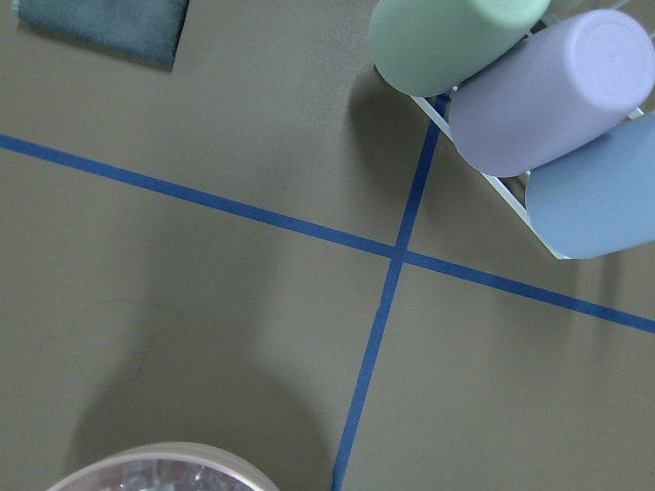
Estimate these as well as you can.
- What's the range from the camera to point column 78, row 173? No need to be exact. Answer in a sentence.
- The depth is 15in.
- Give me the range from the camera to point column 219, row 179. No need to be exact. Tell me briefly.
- Depth: 15in.
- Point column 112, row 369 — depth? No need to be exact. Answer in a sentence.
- It's 14in away.
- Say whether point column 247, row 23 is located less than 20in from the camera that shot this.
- Yes
